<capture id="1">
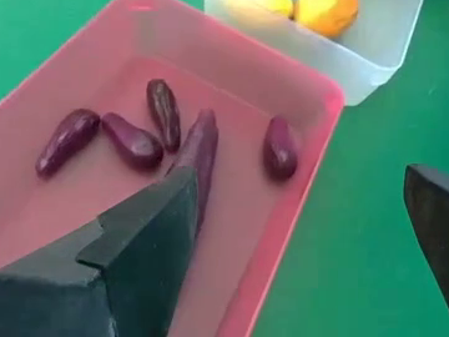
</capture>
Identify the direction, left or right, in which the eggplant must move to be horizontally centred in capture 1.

right

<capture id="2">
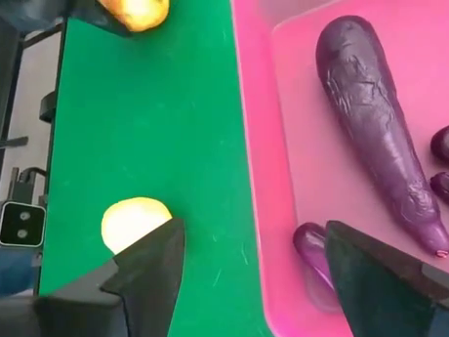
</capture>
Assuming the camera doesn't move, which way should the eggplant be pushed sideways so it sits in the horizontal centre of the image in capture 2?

left

